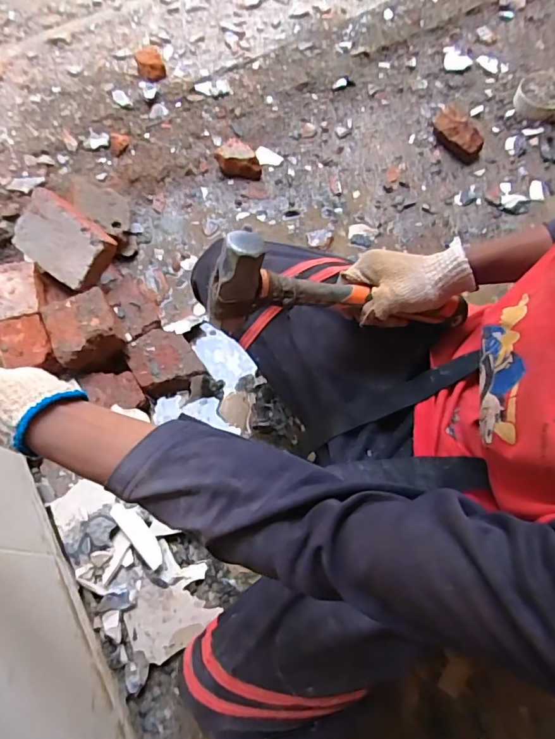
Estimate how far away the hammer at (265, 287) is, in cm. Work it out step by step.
Edge pixels: (207, 310), (463, 299)
Real size across the view ~ 26.5 cm
Size in pixels = sqrt((463 - 207)**2 + (310 - 299)**2) = 256 px
Focal length ~ 480 px
Depth = focal length * real size / size in pixels = 480 * 26.5 / 256 = 49.7 cm
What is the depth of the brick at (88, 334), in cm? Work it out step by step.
Edge pixels: (72, 295), (98, 369)
Real size across the view ~ 13.0 cm
Size in pixels = sqrt((98 - 72)**2 + (369 - 295)**2) = 78 px
Depth = focal length * real size / size in pixels = 480 * 13.0 / 78 = 80.0 cm
